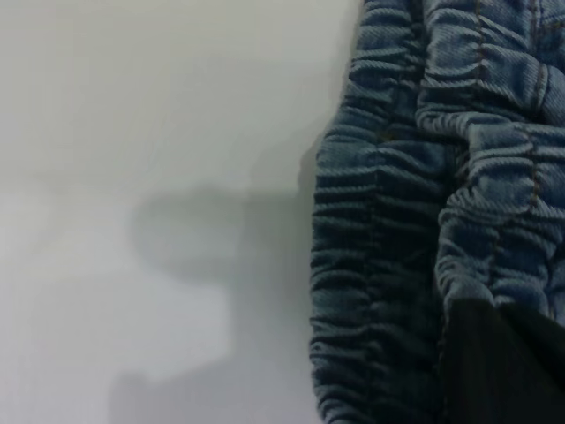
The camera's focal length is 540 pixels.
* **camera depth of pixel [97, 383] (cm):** 18.3
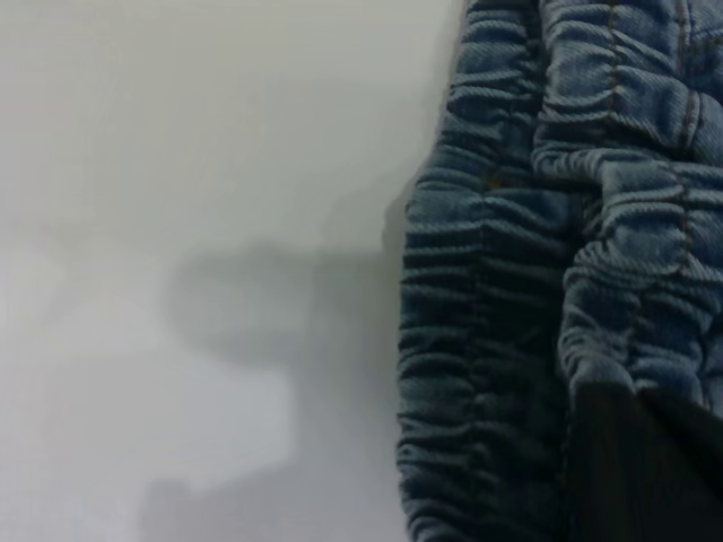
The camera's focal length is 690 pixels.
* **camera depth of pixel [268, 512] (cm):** 18.4
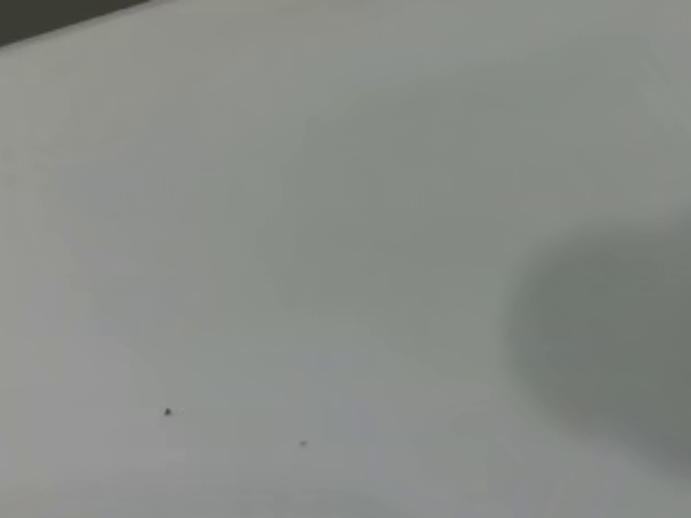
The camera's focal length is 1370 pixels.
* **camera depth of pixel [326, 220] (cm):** 18.7
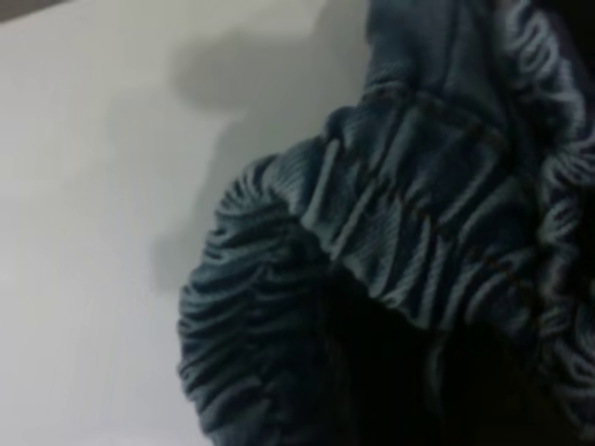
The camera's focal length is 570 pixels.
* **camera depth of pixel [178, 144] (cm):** 23.4
